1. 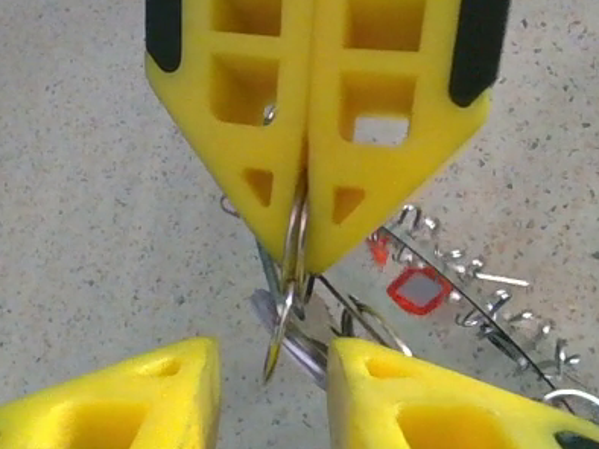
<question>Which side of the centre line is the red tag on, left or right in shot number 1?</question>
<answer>right</answer>
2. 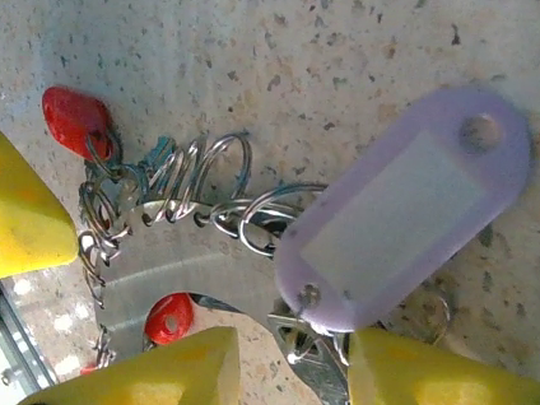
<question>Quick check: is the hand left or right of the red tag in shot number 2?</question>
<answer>right</answer>
